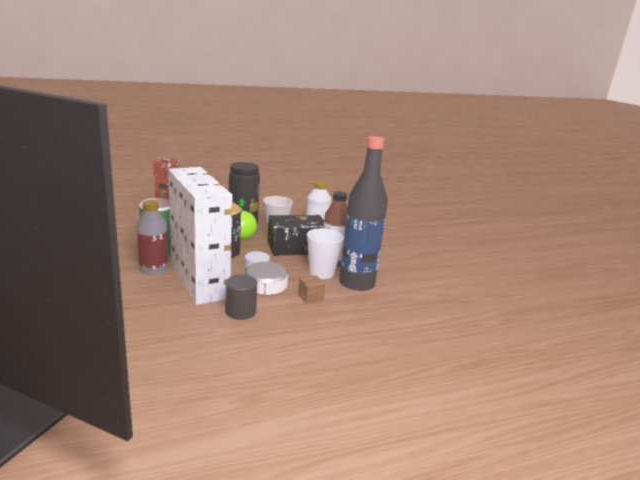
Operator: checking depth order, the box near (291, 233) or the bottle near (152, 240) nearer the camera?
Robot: The bottle.
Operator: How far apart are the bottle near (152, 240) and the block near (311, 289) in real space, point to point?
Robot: 0.32 metres.
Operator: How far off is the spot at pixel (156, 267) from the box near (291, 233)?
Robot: 0.30 metres.
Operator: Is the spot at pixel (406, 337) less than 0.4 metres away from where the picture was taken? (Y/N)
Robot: N.
